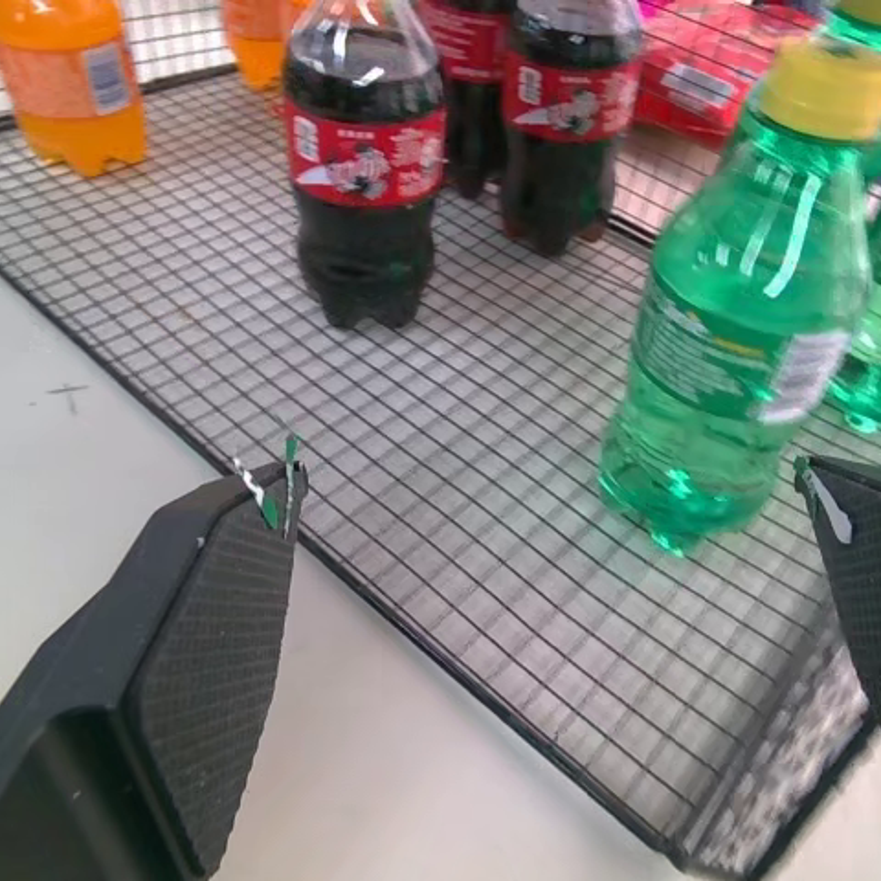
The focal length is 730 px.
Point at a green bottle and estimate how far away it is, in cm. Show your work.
Pixel: (749, 314)
Endpoints: (657, 241), (863, 295)
Size in pixels = √((863 - 657)² + (295 - 241)²) = 213 px
Actual size ≈ 5.6 cm
Depth = focal length × actual size / size in pixels = 730 × 5.6 / 213 = 19.2 cm
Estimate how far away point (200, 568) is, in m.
0.070
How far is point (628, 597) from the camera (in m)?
0.258
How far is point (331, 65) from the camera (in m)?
0.256
